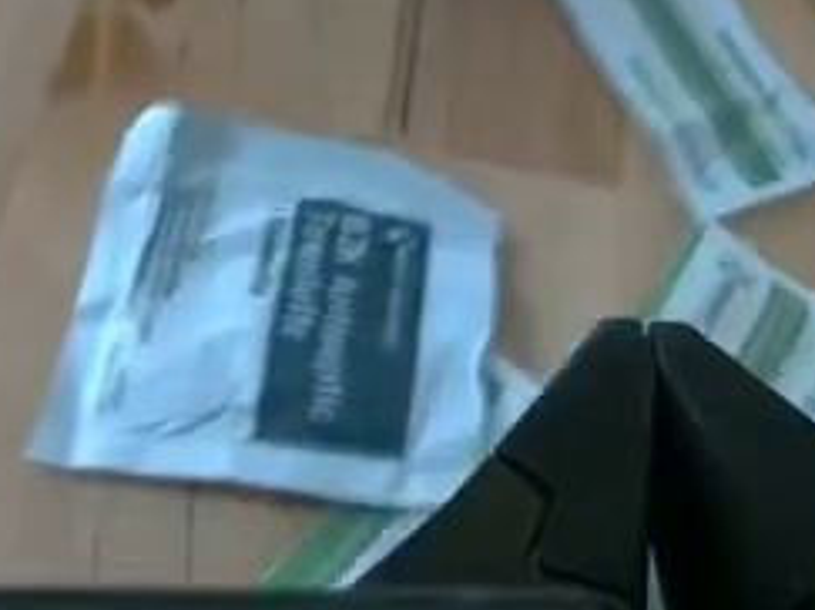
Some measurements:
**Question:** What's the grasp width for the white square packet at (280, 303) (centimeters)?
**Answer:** 5.6 cm

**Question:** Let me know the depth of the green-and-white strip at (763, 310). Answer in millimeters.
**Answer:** 172 mm

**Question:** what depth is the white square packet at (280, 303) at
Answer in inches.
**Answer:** 6.0 in

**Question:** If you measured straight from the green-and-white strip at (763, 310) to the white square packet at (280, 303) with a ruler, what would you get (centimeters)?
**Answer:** 7.4 cm

